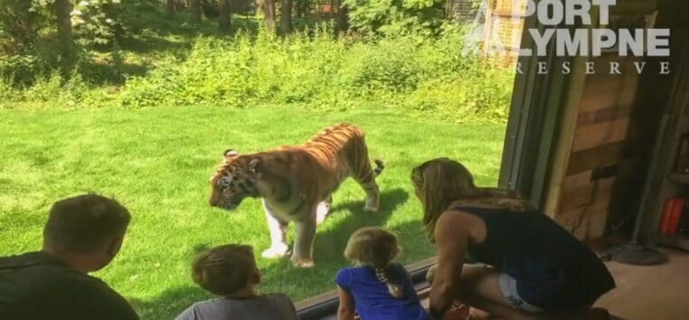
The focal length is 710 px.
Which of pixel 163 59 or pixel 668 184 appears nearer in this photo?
pixel 163 59

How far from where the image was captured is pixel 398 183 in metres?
3.12

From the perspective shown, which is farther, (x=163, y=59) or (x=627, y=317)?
(x=627, y=317)

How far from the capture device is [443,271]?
2.41 metres

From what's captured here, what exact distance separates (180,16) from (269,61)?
0.44m

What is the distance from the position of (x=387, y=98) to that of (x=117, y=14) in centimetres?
131

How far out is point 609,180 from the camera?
11.9ft

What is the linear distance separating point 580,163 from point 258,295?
208cm

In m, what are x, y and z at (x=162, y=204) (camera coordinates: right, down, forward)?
(-0.62, 0.15, 2.42)

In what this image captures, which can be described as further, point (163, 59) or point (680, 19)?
point (680, 19)

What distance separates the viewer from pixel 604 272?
93.0 inches

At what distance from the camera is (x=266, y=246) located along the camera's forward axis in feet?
8.75

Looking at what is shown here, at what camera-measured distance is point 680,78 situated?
346 cm

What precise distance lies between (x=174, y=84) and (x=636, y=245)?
2447 mm

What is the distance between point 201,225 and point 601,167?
82.6 inches

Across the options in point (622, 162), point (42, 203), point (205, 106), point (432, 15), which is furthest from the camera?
point (622, 162)

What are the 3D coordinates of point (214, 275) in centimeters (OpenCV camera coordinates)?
(-34, 30, 184)

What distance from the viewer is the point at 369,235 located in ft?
7.30

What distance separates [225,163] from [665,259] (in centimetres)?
227

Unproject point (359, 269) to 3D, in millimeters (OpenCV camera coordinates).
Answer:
(47, 344, 2223)

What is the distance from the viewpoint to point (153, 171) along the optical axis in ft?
7.94

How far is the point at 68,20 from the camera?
6.91 feet

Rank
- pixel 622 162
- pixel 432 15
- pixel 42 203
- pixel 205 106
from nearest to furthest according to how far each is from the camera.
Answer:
pixel 42 203 → pixel 205 106 → pixel 432 15 → pixel 622 162
